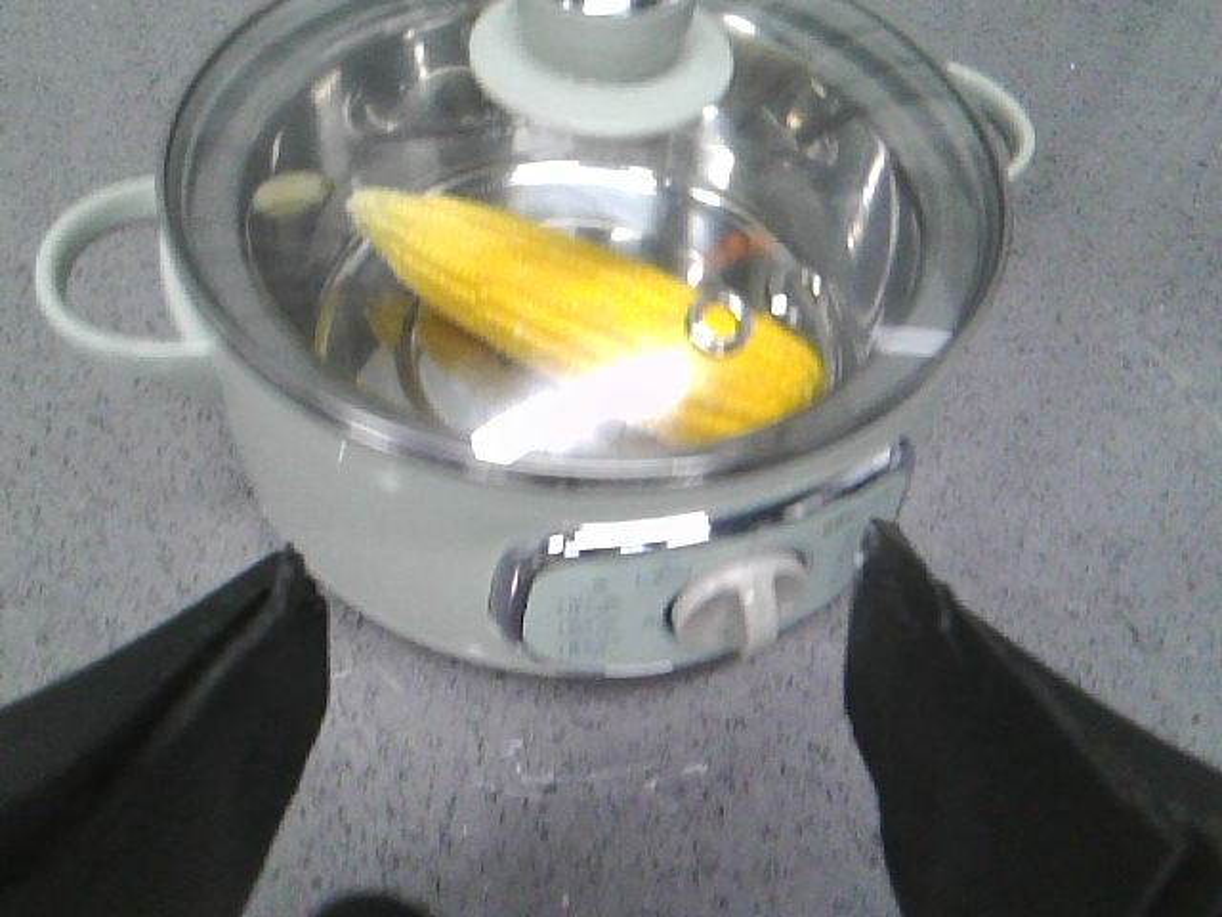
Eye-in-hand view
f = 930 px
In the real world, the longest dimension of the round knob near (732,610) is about 0.038 meters.
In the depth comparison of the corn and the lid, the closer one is the corn.
